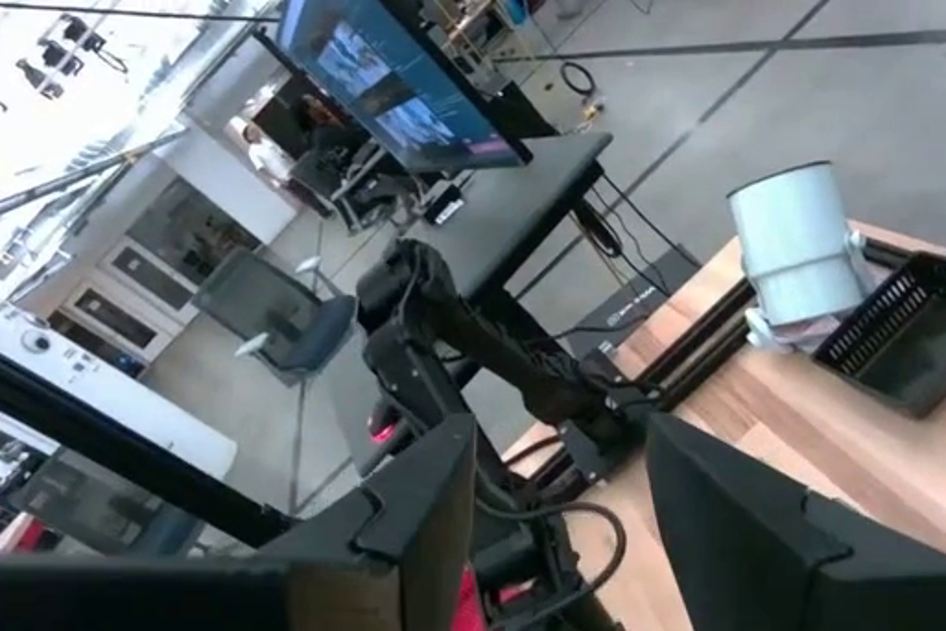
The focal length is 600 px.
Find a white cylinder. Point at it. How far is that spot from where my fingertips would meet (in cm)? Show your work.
Where the fingertips would meet: at (563, 436), depth: about 10.9 cm
White cylinder: at (790, 214), depth: about 59.8 cm
Ahead = object depth - fingertip depth = 59.8 - 10.9 = 48.9 cm
Right of the fingertips: about 27.5 cm
Down from the fingertips: about -13.9 cm
Distance = sqrt(ahead^2 + right^2 + down^2) = sqrt(48.9^2 + 27.5^2 + (-13.9)^2) = 57.8 cm
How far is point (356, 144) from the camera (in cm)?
393.4
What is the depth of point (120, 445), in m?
0.600
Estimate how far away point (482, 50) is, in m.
5.334
